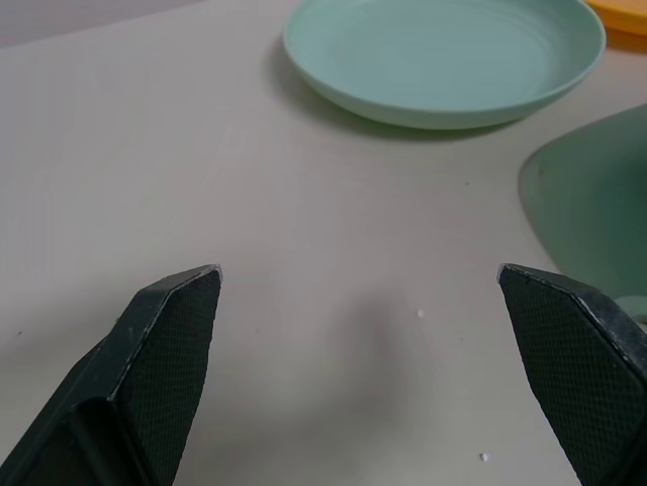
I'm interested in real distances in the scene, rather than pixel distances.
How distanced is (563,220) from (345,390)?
0.123m

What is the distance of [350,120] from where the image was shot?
0.749 feet

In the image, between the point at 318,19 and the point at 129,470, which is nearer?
the point at 129,470

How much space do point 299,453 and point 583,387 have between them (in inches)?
3.02

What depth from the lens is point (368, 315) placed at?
0.495ft

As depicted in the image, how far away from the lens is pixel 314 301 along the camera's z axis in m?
0.155

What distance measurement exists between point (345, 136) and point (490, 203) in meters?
0.085

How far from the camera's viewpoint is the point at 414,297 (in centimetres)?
15.5

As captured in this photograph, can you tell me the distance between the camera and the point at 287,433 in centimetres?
11.7

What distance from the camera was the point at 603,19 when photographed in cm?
25.7

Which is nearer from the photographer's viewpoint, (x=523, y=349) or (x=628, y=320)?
(x=628, y=320)

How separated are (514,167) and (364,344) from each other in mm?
125

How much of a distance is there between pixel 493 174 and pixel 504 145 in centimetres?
2.5

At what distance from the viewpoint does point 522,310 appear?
91 millimetres

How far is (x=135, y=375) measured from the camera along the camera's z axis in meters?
0.061

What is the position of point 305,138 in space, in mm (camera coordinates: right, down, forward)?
(-10, -59, 221)

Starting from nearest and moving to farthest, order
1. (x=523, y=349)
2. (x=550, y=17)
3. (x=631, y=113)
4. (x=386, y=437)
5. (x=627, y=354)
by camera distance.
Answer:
(x=627, y=354) < (x=523, y=349) < (x=386, y=437) < (x=631, y=113) < (x=550, y=17)

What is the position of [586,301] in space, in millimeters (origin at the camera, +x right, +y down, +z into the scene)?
(47, 10, 70)

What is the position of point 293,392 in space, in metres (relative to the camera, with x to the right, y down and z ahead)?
(-0.010, 0.048, 0.130)

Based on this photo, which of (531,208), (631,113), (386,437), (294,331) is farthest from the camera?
(631,113)

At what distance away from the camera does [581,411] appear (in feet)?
0.228

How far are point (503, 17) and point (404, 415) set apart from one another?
11.47 inches
